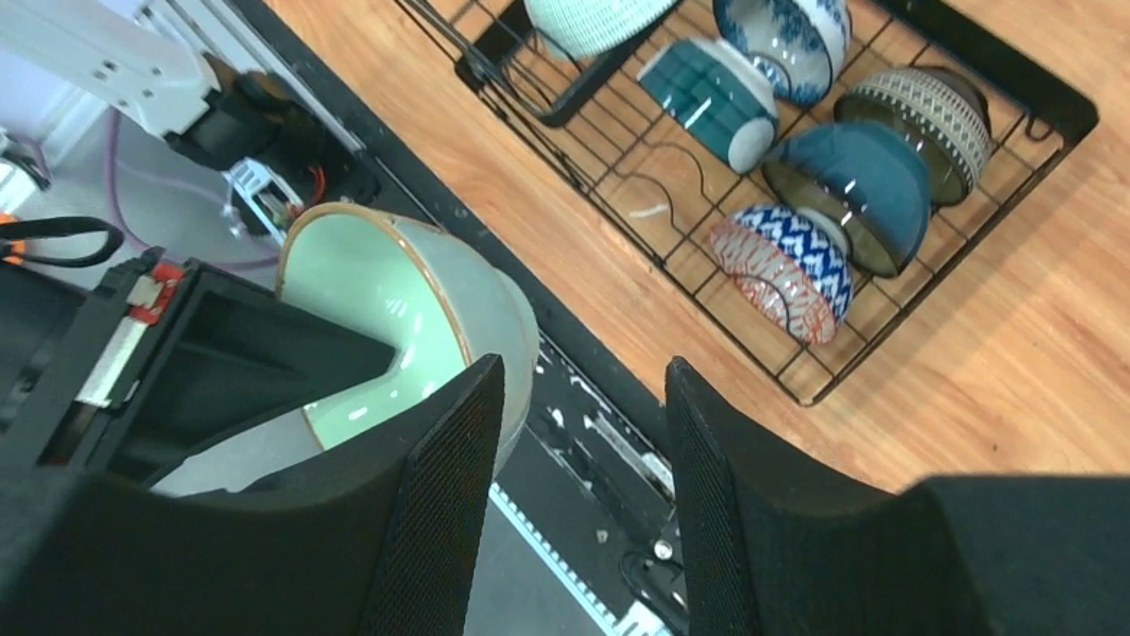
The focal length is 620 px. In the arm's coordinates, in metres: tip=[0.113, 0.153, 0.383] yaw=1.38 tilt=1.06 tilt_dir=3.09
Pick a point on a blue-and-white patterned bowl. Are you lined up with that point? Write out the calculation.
Blue-and-white patterned bowl: pixel (781, 0)
Spot straight below the gripper: (706, 387)
Offset right in the image ≈ 0.068 m
Offset up in the image ≈ 0.278 m
Image right, in the arm's axes = (cos(yaw), sin(yaw)) = (cos(1.38), sin(1.38)) = (0.190, 0.982)
Image up, in the arm's axes = (-sin(yaw), cos(yaw)) = (-0.982, 0.190)
Move = offset right × image right + offset up × image up = 0.068 × (0.190, 0.982) + 0.278 × (-0.982, 0.190) = (-0.260, 0.120) m
Goal = tip + move = (0.113, 0.153) + (-0.260, 0.120) = (-0.147, 0.273) m
Length of the move = √((-0.260)² + 0.120²) = 0.286 m
Lined up (within 0.02 m)? 0.286 ≥ 0.02, so no
